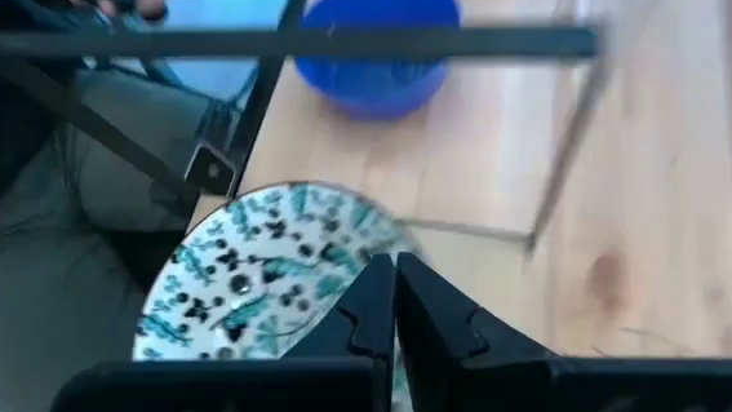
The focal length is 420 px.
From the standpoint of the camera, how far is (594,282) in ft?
0.753

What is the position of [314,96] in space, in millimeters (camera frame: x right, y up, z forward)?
(-41, 87, 327)

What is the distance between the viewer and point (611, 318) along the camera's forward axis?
0.725ft

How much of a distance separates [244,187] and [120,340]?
0.969 ft

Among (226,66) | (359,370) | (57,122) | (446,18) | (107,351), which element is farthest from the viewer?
(57,122)

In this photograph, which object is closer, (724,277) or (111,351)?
(724,277)

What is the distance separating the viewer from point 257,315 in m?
0.188

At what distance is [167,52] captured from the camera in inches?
4.40

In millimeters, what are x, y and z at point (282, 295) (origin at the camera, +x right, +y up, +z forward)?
(-38, -40, 188)

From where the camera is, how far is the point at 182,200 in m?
0.266

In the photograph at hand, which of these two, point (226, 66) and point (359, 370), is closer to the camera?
point (359, 370)

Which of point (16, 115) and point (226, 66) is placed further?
point (16, 115)

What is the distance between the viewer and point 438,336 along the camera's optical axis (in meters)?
0.066

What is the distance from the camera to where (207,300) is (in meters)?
0.179

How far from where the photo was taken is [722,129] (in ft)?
0.804

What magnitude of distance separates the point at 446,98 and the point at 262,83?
156 millimetres

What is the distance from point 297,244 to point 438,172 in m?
0.131

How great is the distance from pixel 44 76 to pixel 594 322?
282mm

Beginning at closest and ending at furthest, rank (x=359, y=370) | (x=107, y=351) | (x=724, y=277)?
(x=359, y=370)
(x=724, y=277)
(x=107, y=351)

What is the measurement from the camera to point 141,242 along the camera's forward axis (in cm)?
57.0

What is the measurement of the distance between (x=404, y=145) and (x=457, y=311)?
0.226 meters

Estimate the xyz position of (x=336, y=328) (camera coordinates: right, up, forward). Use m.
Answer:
(-0.005, -0.019, 0.066)

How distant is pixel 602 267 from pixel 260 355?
0.609 feet
